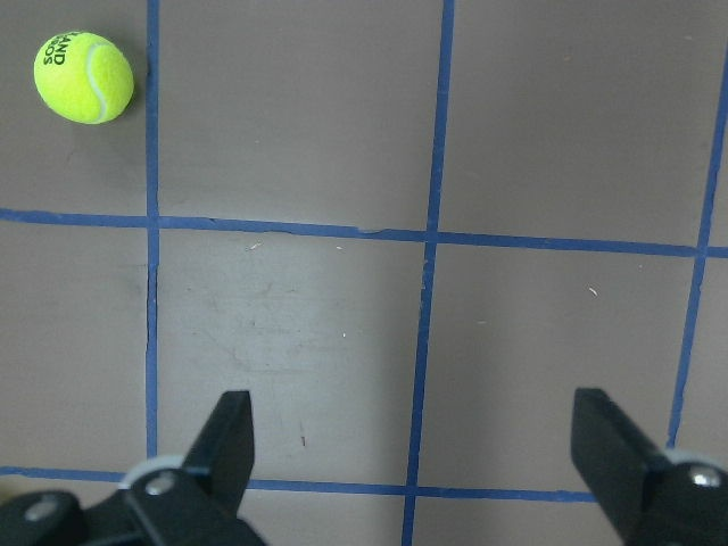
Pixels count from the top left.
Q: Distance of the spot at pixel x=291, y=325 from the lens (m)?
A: The distance from the camera to the spot at pixel x=291, y=325 is 0.468 metres.
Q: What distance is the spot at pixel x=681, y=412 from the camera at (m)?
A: The distance between the lens and the spot at pixel x=681, y=412 is 0.489 metres.
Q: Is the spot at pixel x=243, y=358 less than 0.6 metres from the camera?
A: yes
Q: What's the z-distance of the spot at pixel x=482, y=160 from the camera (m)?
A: The spot at pixel x=482, y=160 sits 0.451 metres from the camera.
